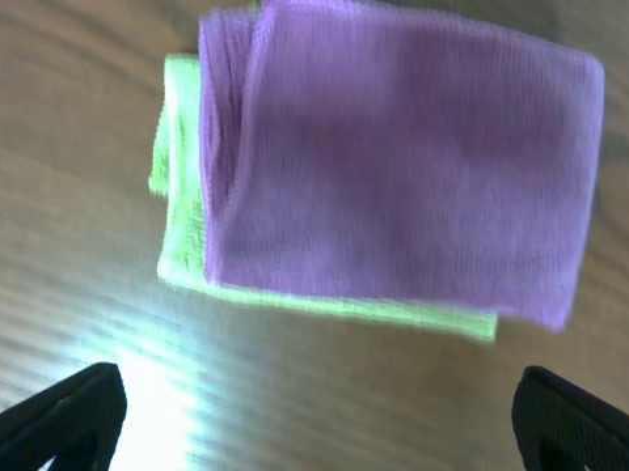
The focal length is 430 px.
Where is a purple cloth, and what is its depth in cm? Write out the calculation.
Location: (404, 122)
Endpoints: (201, 131), (592, 183)
Apparent size = sqrt((592 - 201)**2 + (183 - 131)**2) = 394 px
Actual size ~ 15.1 cm
Depth = focal length * actual size / apparent size = 430 * 15.1 / 394 = 16.5 cm
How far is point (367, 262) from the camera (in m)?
0.164
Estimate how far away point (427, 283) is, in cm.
16.8
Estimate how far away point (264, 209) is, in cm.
15.4
